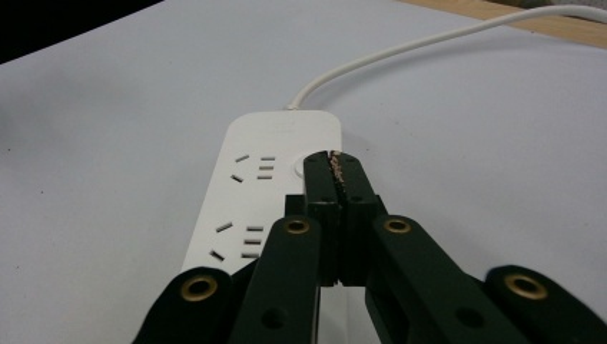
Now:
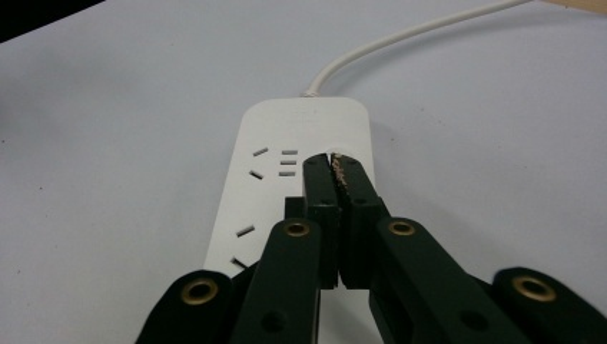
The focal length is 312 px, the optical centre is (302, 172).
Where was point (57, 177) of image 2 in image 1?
[58, 182]
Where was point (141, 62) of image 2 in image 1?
[140, 78]
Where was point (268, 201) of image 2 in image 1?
[247, 202]
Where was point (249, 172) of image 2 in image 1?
[231, 176]
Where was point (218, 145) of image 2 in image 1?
[207, 154]
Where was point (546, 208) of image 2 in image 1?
[503, 212]
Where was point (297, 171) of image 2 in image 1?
[274, 174]
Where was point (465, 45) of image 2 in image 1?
[440, 64]
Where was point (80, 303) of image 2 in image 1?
[73, 295]
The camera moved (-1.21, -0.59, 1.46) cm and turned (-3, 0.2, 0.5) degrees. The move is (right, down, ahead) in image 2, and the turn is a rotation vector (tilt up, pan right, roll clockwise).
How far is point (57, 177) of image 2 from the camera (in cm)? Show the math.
Match in image 1: (58, 182)
Lens distortion: small
With the camera's turn undone = (58, 182) rotated by (3, -0.2, -0.5) degrees = (56, 168)
Disparity in y = 168 − 177 = -9 px, too small to triangulate
Depth by eye ≈ 19.2 cm
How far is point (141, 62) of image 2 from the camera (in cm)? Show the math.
Match in image 1: (140, 78)
Lens distortion: small
With the camera's turn undone = (140, 78) rotated by (3, -0.2, -0.5) degrees = (135, 61)
Disparity in x = 135 − 141 = -6 px, too small to triangulate
Depth by eye ≈ 26.6 cm
